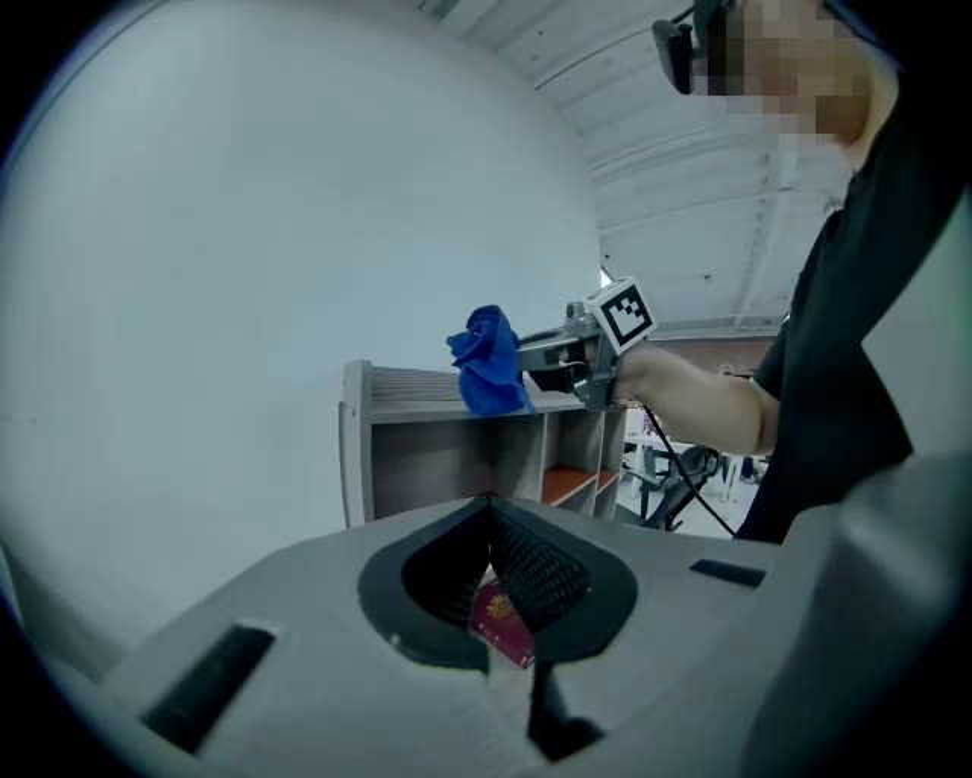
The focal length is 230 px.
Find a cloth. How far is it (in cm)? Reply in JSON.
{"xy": [491, 362], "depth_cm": 25.1}
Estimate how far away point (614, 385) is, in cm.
26.8
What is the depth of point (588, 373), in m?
0.268
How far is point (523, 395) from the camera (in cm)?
27.8
